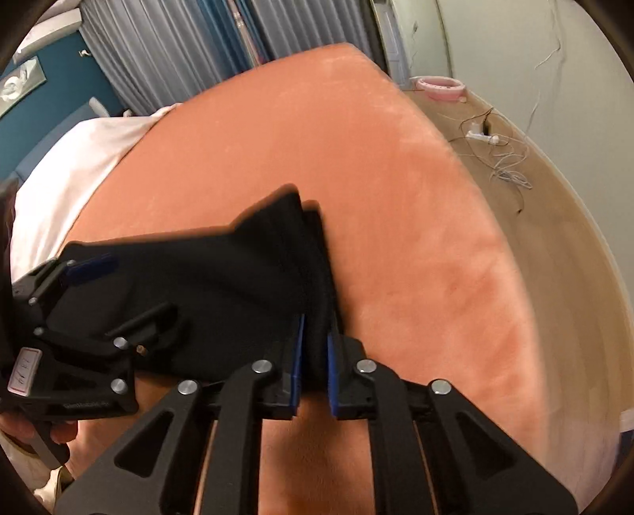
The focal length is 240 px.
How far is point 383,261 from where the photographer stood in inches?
5.56

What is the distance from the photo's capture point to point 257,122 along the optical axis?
1.164 ft

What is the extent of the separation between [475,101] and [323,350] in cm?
176.8

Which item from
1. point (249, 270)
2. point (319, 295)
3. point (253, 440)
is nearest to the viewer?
point (253, 440)

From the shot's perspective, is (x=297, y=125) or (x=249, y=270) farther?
(x=297, y=125)

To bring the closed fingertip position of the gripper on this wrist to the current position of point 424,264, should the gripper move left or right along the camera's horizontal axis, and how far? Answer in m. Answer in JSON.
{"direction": "right", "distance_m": 0.062}

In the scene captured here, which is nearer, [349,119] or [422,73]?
[349,119]

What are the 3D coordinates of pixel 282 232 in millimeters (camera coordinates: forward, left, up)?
(153, 20, 16)

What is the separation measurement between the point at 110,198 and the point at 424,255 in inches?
27.96

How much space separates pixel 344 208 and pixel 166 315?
5.70 inches

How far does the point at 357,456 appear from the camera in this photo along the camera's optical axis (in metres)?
0.083

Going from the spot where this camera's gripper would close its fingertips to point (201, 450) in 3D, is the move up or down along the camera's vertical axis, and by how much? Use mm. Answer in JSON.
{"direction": "down", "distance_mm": 21}

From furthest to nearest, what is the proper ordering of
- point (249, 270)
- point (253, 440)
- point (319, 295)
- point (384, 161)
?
1. point (384, 161)
2. point (249, 270)
3. point (319, 295)
4. point (253, 440)

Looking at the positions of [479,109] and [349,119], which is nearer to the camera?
[349,119]

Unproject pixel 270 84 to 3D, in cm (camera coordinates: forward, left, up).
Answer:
(55.5, 12.3, 48.3)

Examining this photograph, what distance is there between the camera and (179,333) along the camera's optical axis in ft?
0.457

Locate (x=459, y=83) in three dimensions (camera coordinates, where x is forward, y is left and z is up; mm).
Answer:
(1144, -998, 1197)

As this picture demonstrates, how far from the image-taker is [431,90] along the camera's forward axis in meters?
1.211

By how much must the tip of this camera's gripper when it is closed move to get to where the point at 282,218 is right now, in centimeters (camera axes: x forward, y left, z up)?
(2.9, 2.2, 6.2)

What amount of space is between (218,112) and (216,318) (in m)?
0.608

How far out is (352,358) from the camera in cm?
8.3

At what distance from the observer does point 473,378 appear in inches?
3.49

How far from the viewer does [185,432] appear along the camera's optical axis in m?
0.046

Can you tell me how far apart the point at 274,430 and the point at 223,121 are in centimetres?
53.8

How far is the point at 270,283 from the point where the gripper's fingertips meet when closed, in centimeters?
3.5

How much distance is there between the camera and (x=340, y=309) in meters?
0.132

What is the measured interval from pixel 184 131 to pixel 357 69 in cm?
47.2
